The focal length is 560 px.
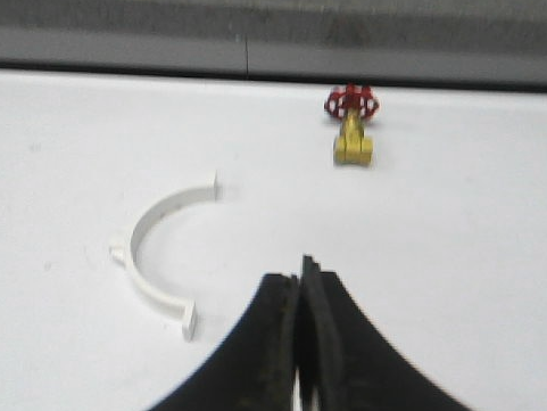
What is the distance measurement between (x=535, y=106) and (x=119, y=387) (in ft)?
1.527

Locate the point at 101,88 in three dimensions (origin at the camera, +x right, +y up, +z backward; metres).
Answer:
(-0.176, 0.121, -0.580)

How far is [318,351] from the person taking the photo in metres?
0.089

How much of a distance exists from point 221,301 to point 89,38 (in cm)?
31.6

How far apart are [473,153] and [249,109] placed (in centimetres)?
22.1

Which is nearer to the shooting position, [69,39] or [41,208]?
[41,208]

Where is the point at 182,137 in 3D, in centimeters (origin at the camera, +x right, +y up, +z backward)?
(-8.6, 6.5, -53.0)

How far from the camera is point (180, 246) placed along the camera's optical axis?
1.464 feet

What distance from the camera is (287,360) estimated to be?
0.278 feet

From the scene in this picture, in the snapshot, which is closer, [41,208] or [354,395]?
[354,395]

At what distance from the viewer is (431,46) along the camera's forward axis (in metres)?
0.546

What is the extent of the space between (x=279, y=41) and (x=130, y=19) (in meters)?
0.145

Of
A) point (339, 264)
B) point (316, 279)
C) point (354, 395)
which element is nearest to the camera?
point (354, 395)

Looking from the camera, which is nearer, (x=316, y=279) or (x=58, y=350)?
(x=316, y=279)

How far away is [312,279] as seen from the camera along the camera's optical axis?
0.120m

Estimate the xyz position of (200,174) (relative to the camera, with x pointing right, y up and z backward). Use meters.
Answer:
(-0.065, 0.027, -0.498)

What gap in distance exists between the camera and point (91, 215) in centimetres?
46.7

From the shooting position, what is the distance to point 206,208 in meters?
0.473

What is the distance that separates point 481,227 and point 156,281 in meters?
0.265

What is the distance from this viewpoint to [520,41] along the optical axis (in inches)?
20.89

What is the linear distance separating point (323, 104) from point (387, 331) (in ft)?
0.847

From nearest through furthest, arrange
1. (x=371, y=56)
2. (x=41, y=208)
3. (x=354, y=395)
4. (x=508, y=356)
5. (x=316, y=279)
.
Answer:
(x=354, y=395), (x=316, y=279), (x=508, y=356), (x=41, y=208), (x=371, y=56)

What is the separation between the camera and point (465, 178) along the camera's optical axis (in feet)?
1.627
